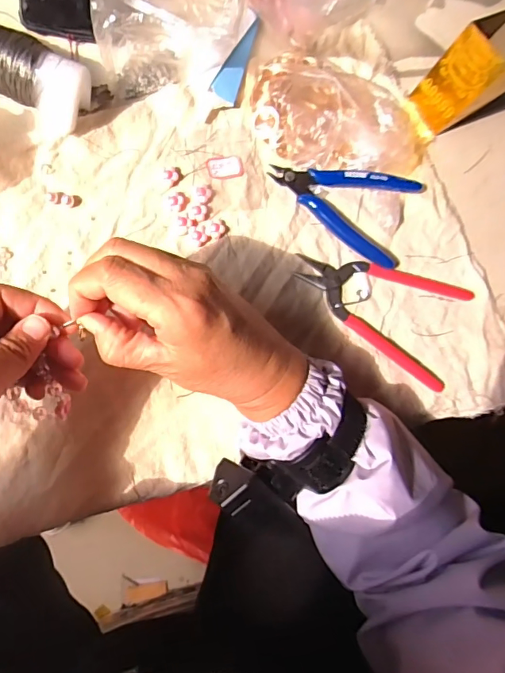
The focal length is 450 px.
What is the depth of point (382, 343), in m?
0.355
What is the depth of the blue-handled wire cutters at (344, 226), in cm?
36.2
